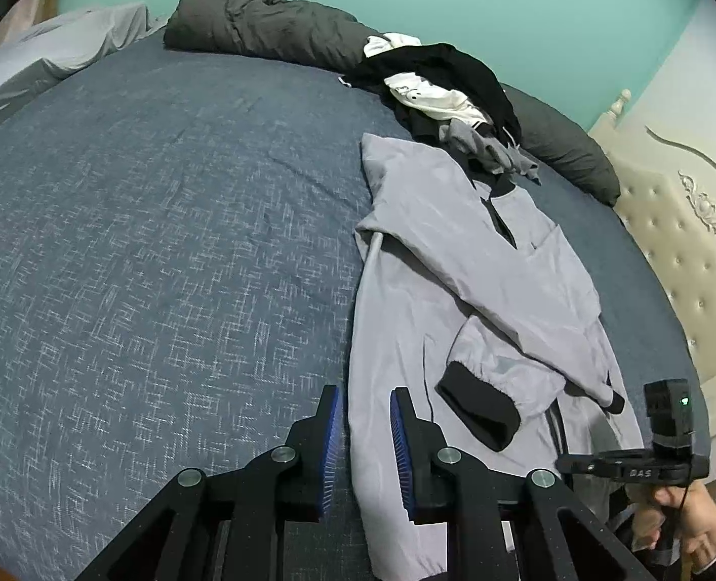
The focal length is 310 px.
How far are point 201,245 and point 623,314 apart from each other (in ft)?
2.726

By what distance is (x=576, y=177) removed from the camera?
0.932m

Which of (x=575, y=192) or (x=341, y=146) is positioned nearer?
(x=341, y=146)

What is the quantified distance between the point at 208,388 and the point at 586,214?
1154mm

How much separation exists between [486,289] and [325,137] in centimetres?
34.1

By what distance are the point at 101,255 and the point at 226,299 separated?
0.443 feet

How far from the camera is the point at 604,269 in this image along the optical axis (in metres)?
0.641

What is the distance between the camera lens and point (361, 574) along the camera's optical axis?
0.484 feet

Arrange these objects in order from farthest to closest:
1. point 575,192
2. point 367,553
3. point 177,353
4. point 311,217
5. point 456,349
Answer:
point 575,192 > point 311,217 > point 456,349 > point 177,353 > point 367,553

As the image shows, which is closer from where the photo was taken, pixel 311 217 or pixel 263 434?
pixel 263 434

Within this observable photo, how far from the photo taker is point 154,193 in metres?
0.275

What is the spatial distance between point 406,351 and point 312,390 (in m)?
0.088

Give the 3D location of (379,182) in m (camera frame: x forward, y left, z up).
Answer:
(0.381, -0.027, 0.138)

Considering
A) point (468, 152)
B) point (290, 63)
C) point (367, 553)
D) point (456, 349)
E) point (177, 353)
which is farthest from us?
point (290, 63)

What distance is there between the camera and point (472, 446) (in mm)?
228

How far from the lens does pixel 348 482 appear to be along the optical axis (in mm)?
190

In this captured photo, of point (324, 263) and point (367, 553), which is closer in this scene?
point (367, 553)

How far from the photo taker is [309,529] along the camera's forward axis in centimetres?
16.0

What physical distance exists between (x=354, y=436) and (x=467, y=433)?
10.2cm

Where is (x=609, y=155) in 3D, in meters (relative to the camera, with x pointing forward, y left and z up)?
(1.003, -1.166, 0.662)

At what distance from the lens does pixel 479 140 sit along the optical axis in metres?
0.531

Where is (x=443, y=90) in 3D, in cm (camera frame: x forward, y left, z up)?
(57.1, -18.5, 44.8)

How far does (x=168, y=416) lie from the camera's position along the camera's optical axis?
0.560 ft
